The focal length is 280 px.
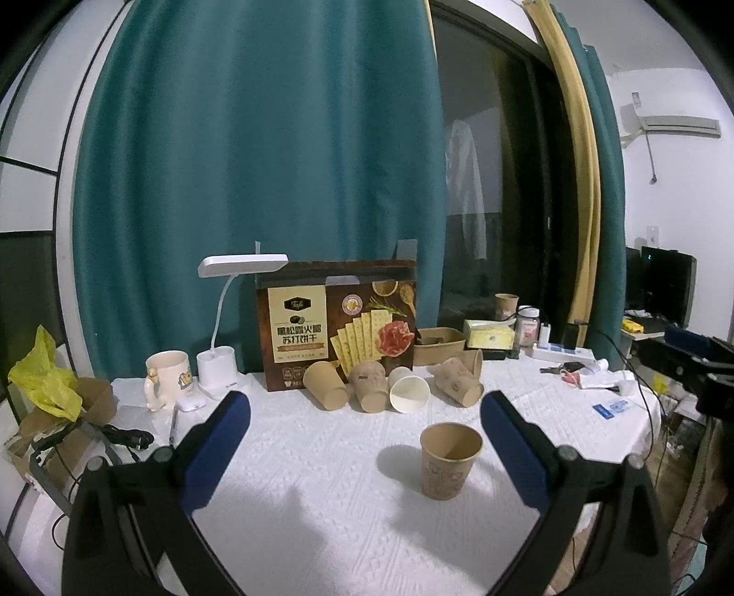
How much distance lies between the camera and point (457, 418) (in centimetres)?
45.9

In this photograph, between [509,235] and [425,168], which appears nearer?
[425,168]

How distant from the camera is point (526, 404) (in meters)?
0.470

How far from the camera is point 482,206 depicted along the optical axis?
4.636ft

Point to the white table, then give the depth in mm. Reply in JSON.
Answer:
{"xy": [320, 481], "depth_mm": 323}

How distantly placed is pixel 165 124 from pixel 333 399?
70.0 cm

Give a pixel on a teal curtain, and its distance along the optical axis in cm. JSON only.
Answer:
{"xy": [257, 160], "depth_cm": 52.2}

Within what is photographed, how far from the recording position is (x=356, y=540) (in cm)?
23.2

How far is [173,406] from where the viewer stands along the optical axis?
435 millimetres

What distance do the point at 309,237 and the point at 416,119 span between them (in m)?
0.389

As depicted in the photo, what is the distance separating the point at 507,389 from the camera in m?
0.537

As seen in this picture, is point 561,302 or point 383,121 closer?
point 383,121

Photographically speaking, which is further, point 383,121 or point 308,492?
point 383,121

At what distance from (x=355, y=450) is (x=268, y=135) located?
0.641 meters

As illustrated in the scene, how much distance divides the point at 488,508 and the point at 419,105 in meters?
0.790

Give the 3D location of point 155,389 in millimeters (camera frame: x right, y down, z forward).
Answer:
(-393, 146, 413)

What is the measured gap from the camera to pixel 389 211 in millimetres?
653

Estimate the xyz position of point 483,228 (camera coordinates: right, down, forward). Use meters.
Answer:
(0.673, -0.470, 1.432)

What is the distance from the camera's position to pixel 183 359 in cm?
50.5
